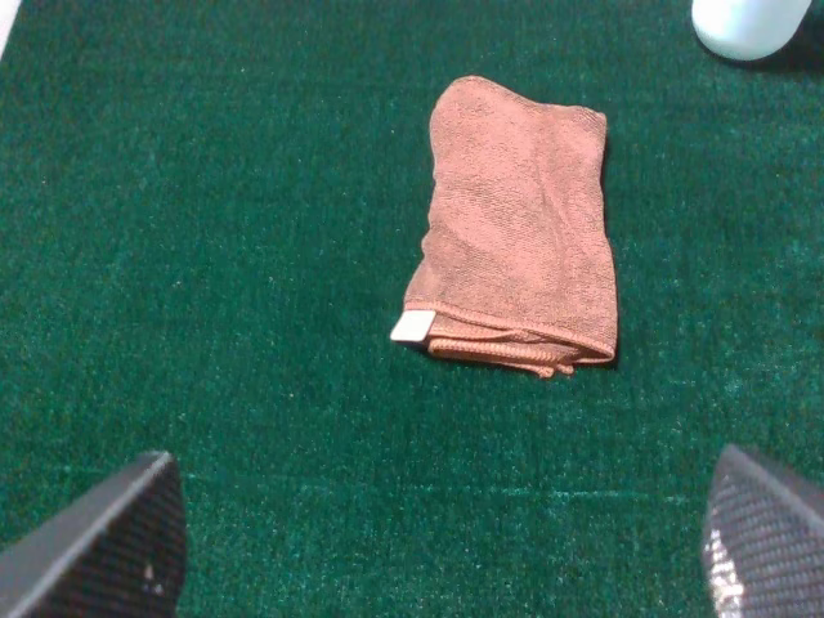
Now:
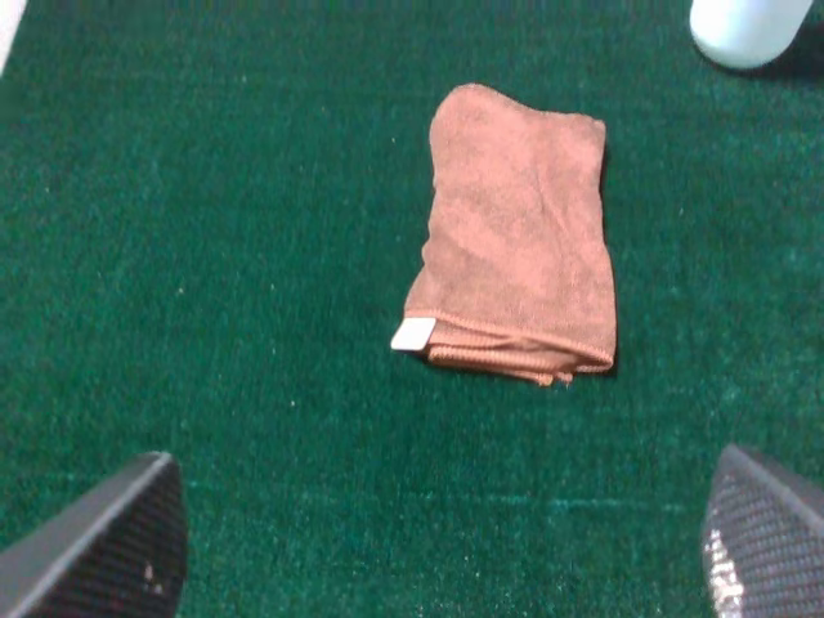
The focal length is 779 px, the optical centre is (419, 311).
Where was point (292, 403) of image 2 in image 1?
[291, 395]
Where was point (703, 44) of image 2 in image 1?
[705, 37]
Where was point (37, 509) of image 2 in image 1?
[35, 502]
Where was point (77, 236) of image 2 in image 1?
[75, 227]
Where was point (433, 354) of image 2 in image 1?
[433, 346]
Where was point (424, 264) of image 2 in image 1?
[423, 256]
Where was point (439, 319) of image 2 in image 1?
[439, 312]
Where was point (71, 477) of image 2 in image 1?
[67, 469]
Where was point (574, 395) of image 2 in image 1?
[575, 387]
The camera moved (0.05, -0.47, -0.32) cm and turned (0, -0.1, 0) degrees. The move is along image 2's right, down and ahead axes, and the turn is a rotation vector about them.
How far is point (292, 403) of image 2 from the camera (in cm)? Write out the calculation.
Match in image 1: (291, 395)
Lens distortion: small
Without the rotation = (291, 395) rotated by (0, 0.1, 0) degrees = (292, 395)
Shift in y = 395 - 403 = -8 px, too small to triangulate
Depth ≈ 41.3 cm
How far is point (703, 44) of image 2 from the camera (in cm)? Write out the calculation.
Match in image 1: (705, 37)
Lens distortion: small
Without the rotation = (705, 37) rotated by (0, 0.1, 0) degrees = (707, 37)
Shift in y = 37 - 44 = -7 px, too small to triangulate
Depth ≈ 53.4 cm
